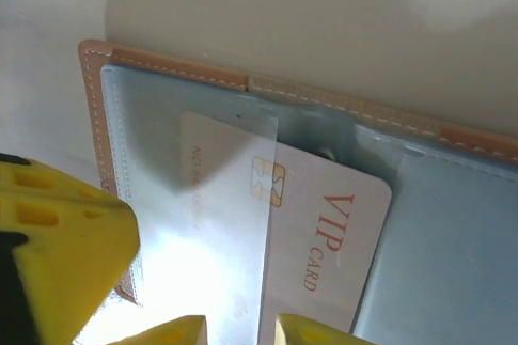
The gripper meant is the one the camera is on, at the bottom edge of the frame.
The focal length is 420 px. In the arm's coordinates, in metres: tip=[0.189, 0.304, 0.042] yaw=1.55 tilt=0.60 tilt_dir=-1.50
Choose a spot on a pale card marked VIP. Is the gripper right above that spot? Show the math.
Pale card marked VIP: at (324, 239)
Spot straight below the gripper: (290, 279)
Gap right in the picture ≈ 0.008 m
Gap up in the picture ≈ 0.016 m
Picture right, in the arm's axes = (cos(yaw), sin(yaw)) = (cos(1.55), sin(1.55)) = (0.021, 1.000)
Picture up, in the arm's axes = (-sin(yaw), cos(yaw)) = (-1.000, 0.021)
Move = gap right * picture right + gap up * picture up = 0.008 * (0.021, 1.000) + 0.016 * (-1.000, 0.021) = (-0.016, 0.008) m
New position = tip + move = (0.189, 0.304) + (-0.016, 0.008) = (0.173, 0.312) m
Length of the move = sqrt((-0.016)^2 + 0.008^2) = 0.018 m
Lined up (within 0.02 m)? 0.018 < 0.02, so yes
